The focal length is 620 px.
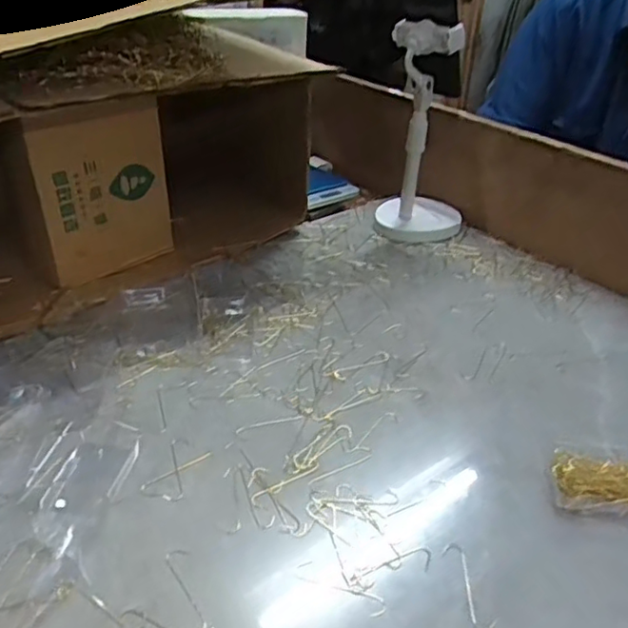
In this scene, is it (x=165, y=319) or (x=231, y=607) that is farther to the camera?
(x=165, y=319)

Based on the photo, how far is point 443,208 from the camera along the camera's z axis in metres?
0.935

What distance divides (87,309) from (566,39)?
1.091 metres

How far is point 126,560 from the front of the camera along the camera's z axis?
0.417 metres

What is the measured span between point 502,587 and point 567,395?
237 mm

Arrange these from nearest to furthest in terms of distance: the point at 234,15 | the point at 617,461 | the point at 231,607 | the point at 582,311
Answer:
1. the point at 231,607
2. the point at 617,461
3. the point at 582,311
4. the point at 234,15

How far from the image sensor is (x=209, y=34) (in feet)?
2.276

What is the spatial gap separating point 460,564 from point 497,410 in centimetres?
17.3

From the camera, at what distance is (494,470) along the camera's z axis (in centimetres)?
48.7

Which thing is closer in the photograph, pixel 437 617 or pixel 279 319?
pixel 437 617

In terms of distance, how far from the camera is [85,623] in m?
0.380

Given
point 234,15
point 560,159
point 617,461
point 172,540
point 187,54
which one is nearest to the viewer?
point 172,540

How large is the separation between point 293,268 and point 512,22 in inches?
54.42

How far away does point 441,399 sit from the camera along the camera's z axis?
0.573 metres

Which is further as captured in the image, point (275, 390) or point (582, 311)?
point (582, 311)

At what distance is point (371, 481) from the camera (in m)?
0.485

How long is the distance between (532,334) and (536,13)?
88.6 cm

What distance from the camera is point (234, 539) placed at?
437mm

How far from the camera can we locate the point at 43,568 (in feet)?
1.341

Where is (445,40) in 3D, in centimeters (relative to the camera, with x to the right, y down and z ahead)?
(15.5, -32.2, 73.2)

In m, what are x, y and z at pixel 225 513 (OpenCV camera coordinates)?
(-0.065, 0.146, 0.454)

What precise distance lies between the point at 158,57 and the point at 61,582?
0.475 metres

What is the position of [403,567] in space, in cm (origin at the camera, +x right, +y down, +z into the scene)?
(6.1, 17.3, 42.3)
